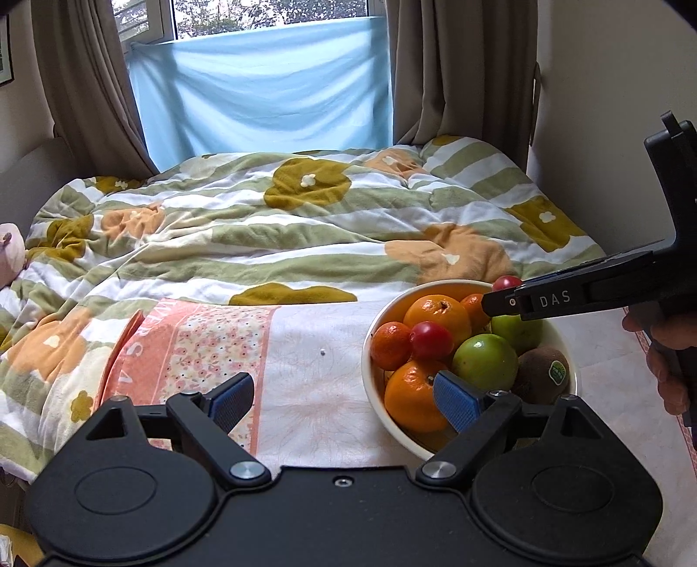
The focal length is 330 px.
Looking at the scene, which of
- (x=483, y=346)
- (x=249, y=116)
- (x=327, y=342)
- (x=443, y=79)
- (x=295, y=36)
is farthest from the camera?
(x=249, y=116)

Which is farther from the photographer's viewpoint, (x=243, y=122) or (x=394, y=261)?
(x=243, y=122)

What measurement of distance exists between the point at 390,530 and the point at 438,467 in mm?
21

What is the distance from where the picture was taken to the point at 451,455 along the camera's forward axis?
2.61 inches

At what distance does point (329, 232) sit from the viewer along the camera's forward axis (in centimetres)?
75.7

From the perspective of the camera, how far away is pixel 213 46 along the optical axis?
38.70 inches

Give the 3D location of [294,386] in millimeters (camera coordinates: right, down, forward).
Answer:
(-44, 75, 284)

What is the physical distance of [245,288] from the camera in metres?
0.668

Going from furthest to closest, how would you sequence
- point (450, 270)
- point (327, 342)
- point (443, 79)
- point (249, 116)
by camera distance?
point (249, 116) → point (443, 79) → point (450, 270) → point (327, 342)

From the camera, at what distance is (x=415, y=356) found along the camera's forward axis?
0.793 feet

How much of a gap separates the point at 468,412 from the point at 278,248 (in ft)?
2.267

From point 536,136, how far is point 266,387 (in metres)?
1.420

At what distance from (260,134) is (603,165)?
1.378 metres

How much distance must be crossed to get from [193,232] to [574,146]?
1.299 m

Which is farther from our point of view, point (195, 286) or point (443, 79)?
point (443, 79)

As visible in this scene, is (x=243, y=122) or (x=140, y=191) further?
(x=243, y=122)

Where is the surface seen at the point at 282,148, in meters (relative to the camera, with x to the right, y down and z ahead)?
(-0.275, -0.694, 1.329)

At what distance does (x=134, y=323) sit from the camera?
0.338 metres

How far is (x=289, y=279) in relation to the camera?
0.666 metres

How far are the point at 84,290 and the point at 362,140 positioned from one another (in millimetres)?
1242

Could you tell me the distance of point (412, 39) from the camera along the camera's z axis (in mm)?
845

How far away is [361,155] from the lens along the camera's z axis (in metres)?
1.133

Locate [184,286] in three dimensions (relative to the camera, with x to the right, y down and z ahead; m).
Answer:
(-0.367, -0.037, 0.687)
